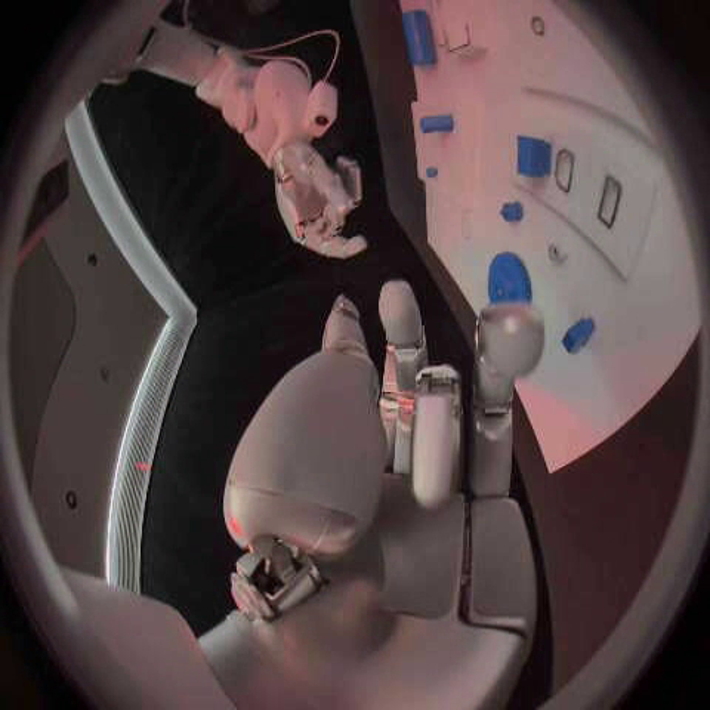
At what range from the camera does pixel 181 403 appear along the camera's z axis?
2.974ft

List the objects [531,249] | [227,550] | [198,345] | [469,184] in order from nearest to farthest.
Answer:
[531,249]
[469,184]
[227,550]
[198,345]

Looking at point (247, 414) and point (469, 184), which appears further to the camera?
point (247, 414)

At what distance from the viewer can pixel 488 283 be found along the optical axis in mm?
186

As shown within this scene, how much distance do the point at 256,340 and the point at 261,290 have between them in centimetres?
41.7

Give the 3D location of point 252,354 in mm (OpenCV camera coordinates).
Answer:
(-555, -7, 977)

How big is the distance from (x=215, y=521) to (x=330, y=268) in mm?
1195

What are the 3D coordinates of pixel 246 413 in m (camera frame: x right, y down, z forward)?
(-0.490, 0.203, 0.796)

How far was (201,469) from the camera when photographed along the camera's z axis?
68.3 cm

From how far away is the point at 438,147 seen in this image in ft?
0.66

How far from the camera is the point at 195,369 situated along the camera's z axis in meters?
1.03

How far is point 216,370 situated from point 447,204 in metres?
1.20

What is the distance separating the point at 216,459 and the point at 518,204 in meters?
1.05

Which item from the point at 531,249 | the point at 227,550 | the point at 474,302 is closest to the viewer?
the point at 531,249

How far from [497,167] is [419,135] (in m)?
0.18

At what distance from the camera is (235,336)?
109.2 cm

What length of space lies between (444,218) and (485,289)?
12.2 cm

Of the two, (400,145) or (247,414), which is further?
(247,414)

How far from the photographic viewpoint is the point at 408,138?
0.29m

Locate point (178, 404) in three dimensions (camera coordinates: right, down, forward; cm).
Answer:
(-106.8, 23.2, 90.4)

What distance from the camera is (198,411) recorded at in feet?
2.78

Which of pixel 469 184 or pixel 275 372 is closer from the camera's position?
pixel 469 184

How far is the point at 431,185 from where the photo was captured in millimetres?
274
